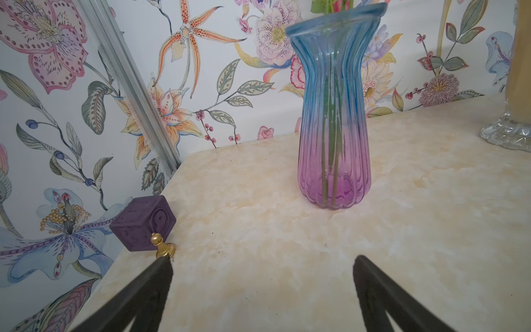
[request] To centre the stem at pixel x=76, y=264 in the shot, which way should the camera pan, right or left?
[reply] left
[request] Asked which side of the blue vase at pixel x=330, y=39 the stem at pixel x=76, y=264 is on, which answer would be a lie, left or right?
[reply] right
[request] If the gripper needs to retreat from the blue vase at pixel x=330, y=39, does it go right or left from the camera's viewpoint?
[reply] left
